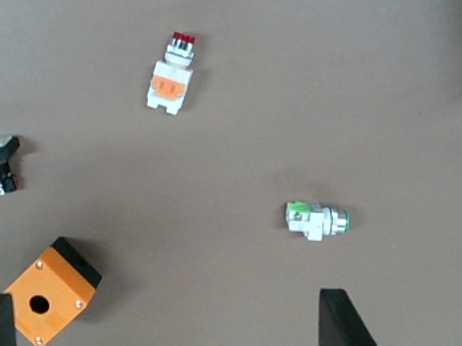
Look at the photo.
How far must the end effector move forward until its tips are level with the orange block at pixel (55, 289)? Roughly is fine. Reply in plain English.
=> I'd say 35cm.
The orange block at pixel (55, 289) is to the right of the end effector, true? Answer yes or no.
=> No
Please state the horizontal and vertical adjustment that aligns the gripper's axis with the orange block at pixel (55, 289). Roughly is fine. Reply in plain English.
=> Shift 14cm to the left and 16cm down.
